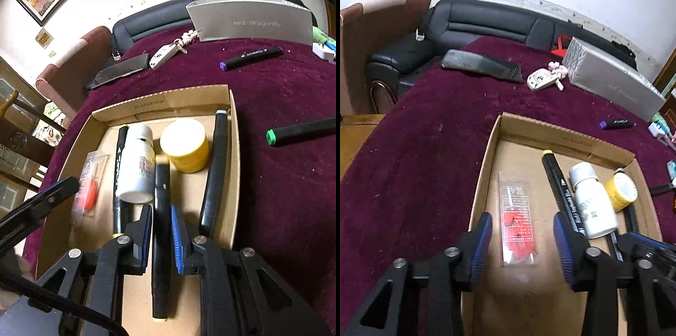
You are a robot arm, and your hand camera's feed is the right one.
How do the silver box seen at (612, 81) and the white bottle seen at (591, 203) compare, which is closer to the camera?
The white bottle
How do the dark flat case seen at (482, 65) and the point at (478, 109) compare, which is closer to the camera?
The point at (478, 109)
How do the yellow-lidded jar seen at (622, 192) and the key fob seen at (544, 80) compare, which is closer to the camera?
The yellow-lidded jar
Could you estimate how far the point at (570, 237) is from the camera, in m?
0.084 m
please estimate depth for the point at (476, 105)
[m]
0.241 m
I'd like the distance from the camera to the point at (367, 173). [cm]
13.8 cm
